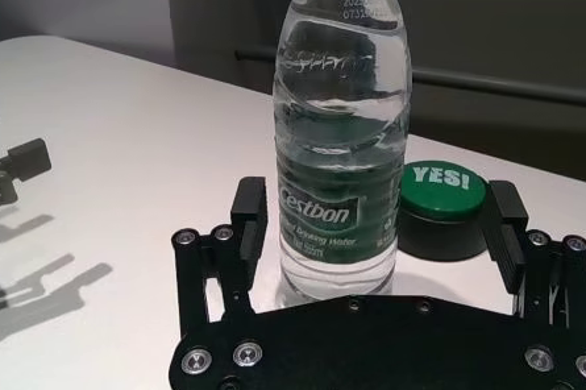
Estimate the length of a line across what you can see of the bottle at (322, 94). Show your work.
True size ≈ 5.9 cm
Edges: (274, 94), (408, 94)
Size in the image = 408 - 274 = 134 px
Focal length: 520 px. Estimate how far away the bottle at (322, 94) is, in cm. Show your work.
Depth = focal length * true size / size in the image = 520 * 5.9 / 134 = 22.9 cm
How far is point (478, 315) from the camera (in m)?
0.113
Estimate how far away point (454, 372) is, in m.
0.101
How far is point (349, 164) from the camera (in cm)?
22.8
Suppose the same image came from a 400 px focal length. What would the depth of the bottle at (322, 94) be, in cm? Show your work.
Depth = focal length * true size / size in the image = 400 * 5.9 / 134 = 17.6 cm
